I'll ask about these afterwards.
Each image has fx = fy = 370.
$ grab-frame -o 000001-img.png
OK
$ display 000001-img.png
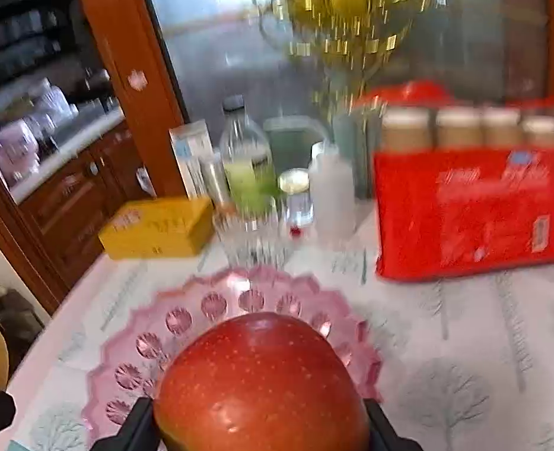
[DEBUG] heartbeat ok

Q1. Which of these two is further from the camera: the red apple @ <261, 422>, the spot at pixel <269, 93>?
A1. spot at pixel <269, 93>

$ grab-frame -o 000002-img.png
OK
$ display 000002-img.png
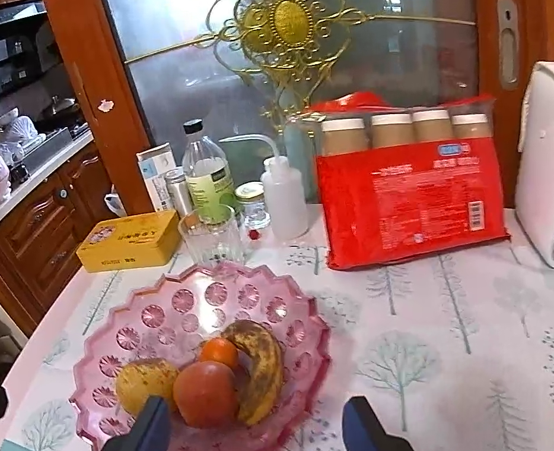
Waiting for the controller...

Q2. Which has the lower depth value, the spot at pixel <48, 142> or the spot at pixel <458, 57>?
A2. spot at pixel <458, 57>

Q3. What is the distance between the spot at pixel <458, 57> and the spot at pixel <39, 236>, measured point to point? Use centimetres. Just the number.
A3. 152.9

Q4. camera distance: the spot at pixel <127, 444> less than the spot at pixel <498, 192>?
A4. yes

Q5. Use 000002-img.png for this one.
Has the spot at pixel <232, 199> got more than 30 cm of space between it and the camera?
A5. yes

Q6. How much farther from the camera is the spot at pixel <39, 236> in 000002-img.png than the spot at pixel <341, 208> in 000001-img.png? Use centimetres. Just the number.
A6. 78.5

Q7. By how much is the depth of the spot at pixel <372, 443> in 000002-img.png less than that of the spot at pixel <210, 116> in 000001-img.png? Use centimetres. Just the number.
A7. 53.4

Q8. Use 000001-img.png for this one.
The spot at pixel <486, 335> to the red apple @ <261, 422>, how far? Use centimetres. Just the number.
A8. 37.0

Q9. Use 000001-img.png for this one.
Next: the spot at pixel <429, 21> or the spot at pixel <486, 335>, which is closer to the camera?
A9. spot at pixel <486, 335>

